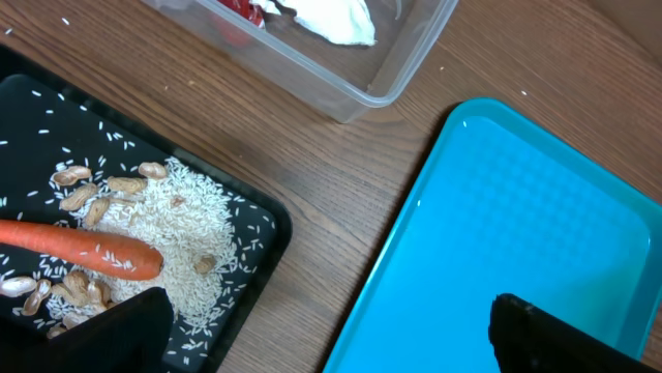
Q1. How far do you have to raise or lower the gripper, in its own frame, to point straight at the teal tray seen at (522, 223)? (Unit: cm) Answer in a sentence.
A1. The gripper should go 11.6 cm down.

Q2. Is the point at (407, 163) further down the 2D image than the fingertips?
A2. No.

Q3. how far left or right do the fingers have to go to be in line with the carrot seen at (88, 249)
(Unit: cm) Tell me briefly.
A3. Just about 18.4 cm to the left.

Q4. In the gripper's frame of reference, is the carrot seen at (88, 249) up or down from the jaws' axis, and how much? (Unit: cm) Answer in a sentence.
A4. It's 8.0 cm down in the gripper's frame.

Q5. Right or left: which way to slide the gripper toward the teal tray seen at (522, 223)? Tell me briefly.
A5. Confirmed: right.

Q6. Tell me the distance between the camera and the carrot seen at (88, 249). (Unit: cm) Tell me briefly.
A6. Roughly 25.1 cm.

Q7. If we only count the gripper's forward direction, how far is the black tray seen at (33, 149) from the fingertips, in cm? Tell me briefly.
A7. Looks like 18.1 cm.

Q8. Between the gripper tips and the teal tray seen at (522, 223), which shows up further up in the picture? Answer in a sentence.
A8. The teal tray seen at (522, 223) is further up in the picture.

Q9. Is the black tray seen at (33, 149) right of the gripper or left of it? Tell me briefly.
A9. My answer: left.

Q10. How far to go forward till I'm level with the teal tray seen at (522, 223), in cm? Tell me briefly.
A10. 22.9 cm forward.

